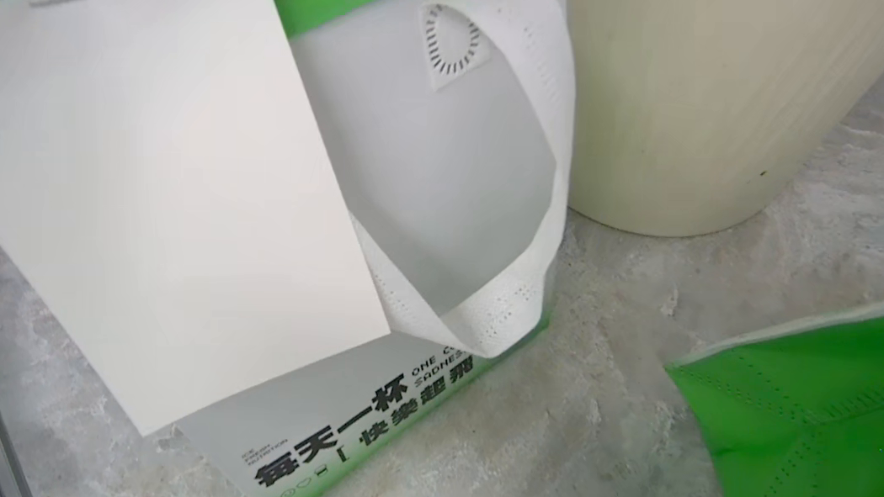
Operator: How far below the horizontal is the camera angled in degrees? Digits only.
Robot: 56
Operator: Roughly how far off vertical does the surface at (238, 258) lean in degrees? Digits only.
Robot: 28
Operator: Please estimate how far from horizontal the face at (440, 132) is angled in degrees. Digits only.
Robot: 74
